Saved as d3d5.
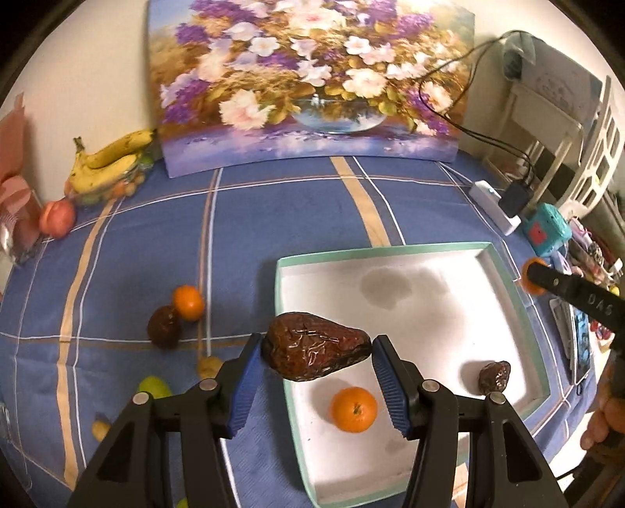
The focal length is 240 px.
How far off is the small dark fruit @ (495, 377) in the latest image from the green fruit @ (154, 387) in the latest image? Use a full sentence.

As the crow flies, the green fruit @ (154, 387) in the latest image to the small dark fruit @ (495, 377) in the latest image is 0.311 m.

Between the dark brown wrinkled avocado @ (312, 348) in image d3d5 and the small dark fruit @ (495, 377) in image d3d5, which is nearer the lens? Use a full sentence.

Of the two, the small dark fruit @ (495, 377) in image d3d5 and the dark brown wrinkled avocado @ (312, 348) in image d3d5, the one nearest the camera is the dark brown wrinkled avocado.

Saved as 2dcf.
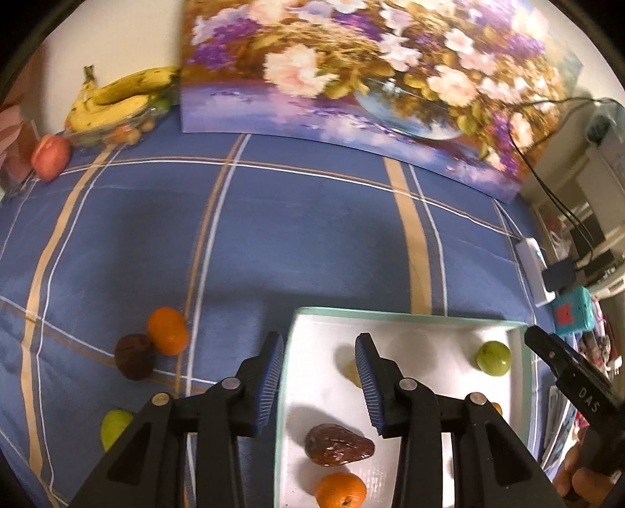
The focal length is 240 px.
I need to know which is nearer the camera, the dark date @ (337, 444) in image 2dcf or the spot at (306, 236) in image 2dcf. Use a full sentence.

Looking at the dark date @ (337, 444) in image 2dcf and the spot at (306, 236) in image 2dcf, the camera sits closer to the dark date @ (337, 444) in image 2dcf.

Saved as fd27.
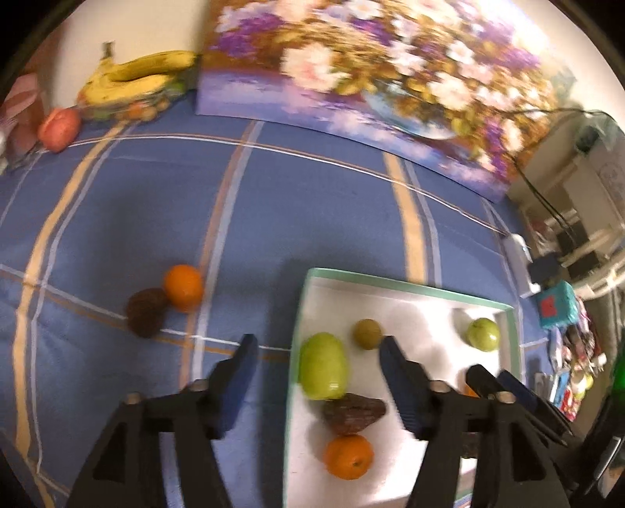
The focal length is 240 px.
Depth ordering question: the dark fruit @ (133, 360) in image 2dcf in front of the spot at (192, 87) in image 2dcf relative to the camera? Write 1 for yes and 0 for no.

1

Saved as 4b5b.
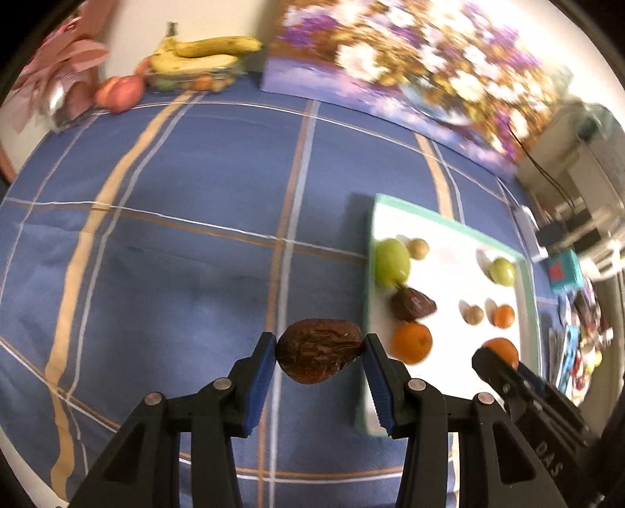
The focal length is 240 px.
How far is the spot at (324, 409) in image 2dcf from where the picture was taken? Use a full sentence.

The range from the camera to the spot at (324, 409) in image 2dcf is 0.165 m.

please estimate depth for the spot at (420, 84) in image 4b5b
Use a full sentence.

The depth of the spot at (420, 84) in image 4b5b is 0.287 m.

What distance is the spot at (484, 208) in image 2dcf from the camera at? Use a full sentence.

The depth at the spot at (484, 208) in image 2dcf is 0.323 m.

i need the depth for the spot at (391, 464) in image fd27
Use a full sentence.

From where the picture was taken, the spot at (391, 464) in image fd27 is about 0.161 m away.

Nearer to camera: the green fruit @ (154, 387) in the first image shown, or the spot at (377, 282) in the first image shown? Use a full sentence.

When the green fruit @ (154, 387) in the first image shown and the spot at (377, 282) in the first image shown are compared by distance to the camera, the closer is the green fruit @ (154, 387) in the first image shown.

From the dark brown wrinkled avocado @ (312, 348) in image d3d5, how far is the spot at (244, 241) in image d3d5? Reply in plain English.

Straight-line distance, the dark brown wrinkled avocado @ (312, 348) in image d3d5 to the spot at (244, 241) in image d3d5: 0.201 m.

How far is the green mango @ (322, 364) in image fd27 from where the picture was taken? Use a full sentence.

The green mango @ (322, 364) in image fd27 lies at roughly 0.149 m from the camera.

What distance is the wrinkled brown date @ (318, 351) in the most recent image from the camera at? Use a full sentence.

The camera's distance to the wrinkled brown date @ (318, 351) in the most recent image comes out to 0.105 m.

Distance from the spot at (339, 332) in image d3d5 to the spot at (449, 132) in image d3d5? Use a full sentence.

The direct distance between the spot at (449, 132) in image d3d5 and the spot at (339, 332) in image d3d5 works out to 0.500 m.

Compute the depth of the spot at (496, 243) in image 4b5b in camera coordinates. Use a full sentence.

The range from the camera to the spot at (496, 243) in image 4b5b is 0.271 m.

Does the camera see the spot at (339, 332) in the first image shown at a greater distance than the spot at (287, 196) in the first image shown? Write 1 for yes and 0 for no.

0

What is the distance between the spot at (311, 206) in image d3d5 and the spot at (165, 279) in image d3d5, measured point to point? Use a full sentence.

The straight-line distance between the spot at (311, 206) in image d3d5 and the spot at (165, 279) in image d3d5 is 0.206 m.

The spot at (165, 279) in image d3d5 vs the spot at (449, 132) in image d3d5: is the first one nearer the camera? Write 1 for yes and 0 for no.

1

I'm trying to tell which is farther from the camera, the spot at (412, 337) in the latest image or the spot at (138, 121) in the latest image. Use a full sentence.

Of the spot at (412, 337) in the latest image and the spot at (138, 121) in the latest image, the one sitting further away is the spot at (138, 121) in the latest image.

